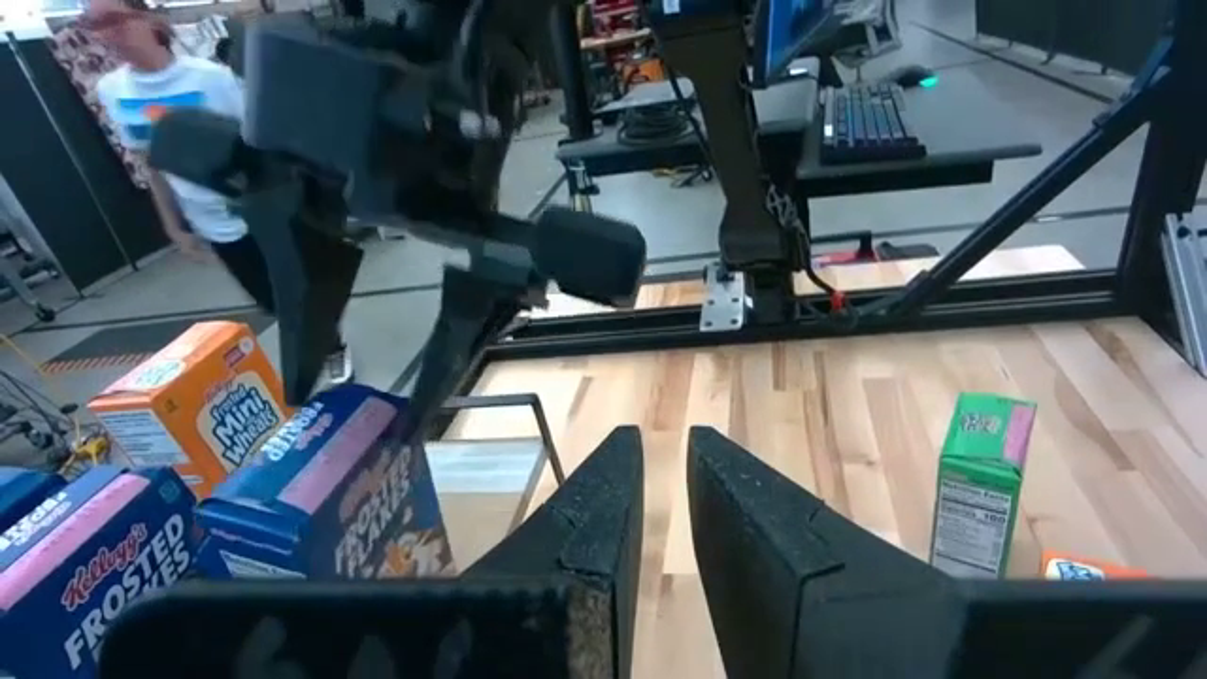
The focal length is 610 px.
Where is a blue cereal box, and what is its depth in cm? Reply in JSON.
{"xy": [325, 512], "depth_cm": 20.1}
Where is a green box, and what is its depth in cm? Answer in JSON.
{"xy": [983, 461], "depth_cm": 34.1}
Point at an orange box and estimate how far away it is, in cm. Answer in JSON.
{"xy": [191, 414], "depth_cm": 30.9}
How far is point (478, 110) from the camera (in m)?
0.209
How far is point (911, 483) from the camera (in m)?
0.492
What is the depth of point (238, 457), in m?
0.334
